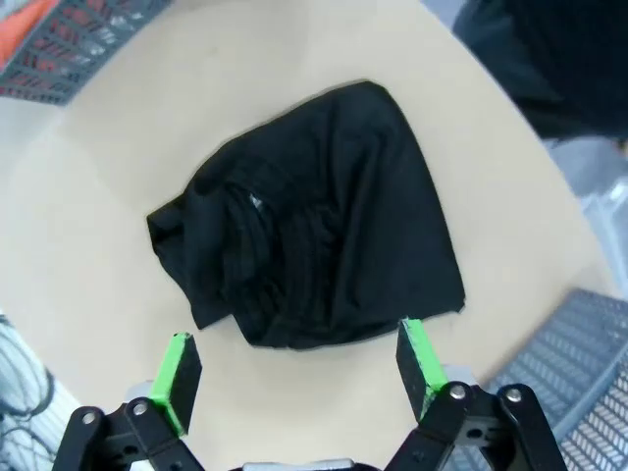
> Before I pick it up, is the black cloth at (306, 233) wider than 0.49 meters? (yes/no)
No.
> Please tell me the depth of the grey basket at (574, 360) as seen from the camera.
Approximately 26.8 centimeters.
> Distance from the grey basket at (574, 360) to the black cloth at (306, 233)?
Approximately 28.6 centimeters.
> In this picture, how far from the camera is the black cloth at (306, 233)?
Approximately 28.1 centimeters.
